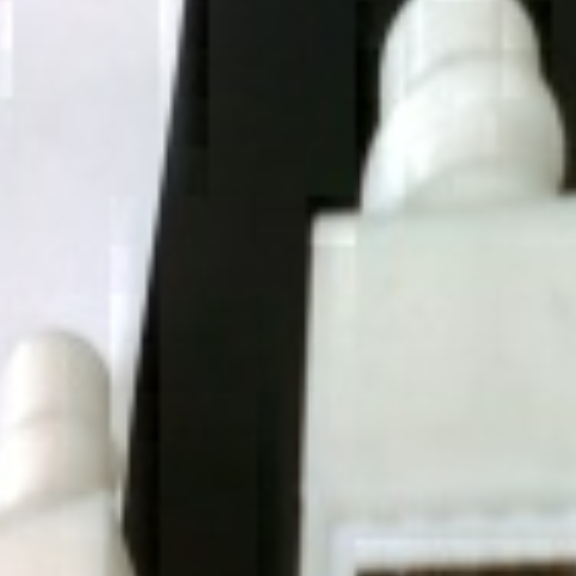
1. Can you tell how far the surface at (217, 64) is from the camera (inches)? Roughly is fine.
Estimated at 9 inches.
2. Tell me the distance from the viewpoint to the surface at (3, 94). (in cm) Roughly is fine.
24 centimeters, roughly.
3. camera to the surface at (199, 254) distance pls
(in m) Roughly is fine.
0.22 meters or so.
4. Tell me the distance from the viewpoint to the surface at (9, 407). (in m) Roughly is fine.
That's 0.18 meters.
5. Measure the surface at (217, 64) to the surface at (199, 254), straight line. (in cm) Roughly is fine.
Straight line: 3 centimeters.
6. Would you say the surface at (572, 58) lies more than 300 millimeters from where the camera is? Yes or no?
No
